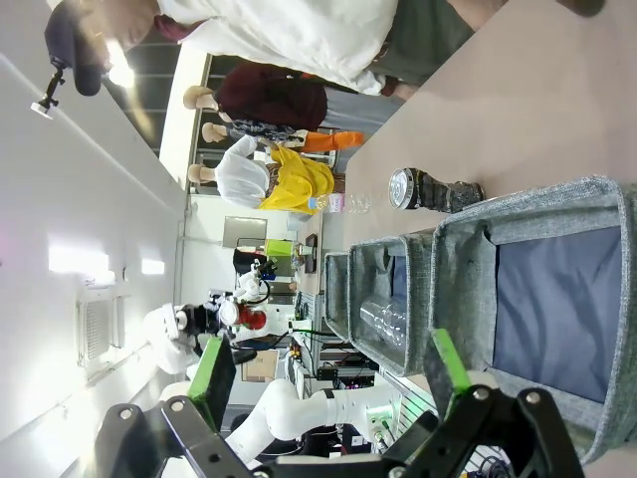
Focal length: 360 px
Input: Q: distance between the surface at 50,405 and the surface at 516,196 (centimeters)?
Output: About 271.4 cm apart.
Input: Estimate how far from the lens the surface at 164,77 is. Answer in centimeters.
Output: Estimated at 412.6 cm.
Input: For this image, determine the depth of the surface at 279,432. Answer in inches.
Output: Maybe 36.0 in.
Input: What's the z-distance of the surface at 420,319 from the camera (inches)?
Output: Its depth is about 19.8 in.
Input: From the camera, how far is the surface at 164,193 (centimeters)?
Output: Somewhere near 441.7 cm.
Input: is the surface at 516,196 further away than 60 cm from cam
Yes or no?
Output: no
